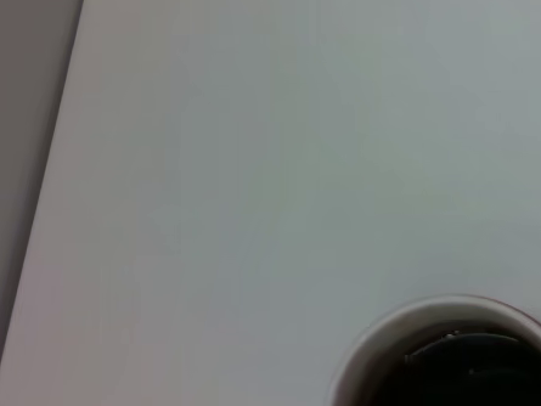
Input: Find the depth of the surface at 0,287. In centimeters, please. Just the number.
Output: 40.7
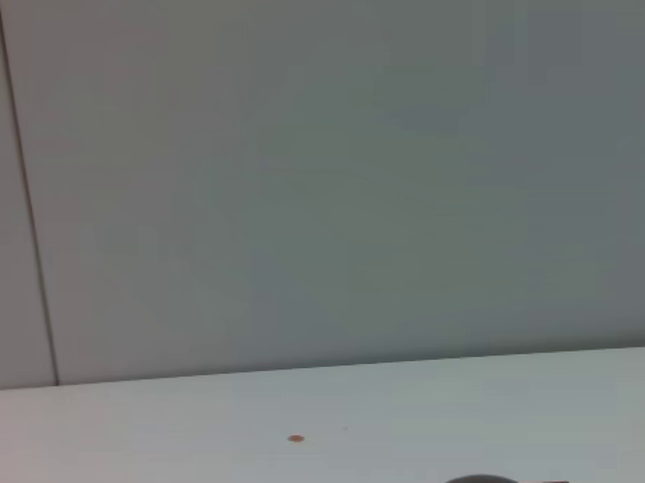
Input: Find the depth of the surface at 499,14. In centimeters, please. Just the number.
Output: 41.9
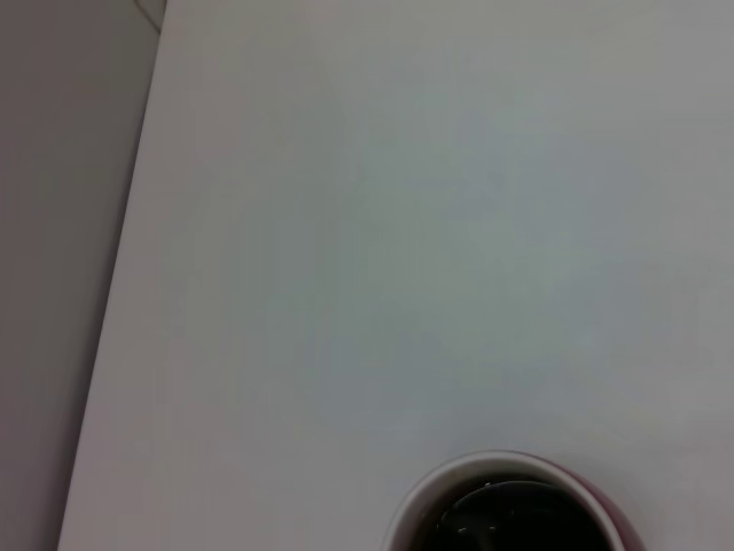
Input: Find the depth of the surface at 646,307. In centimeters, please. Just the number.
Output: 31.6
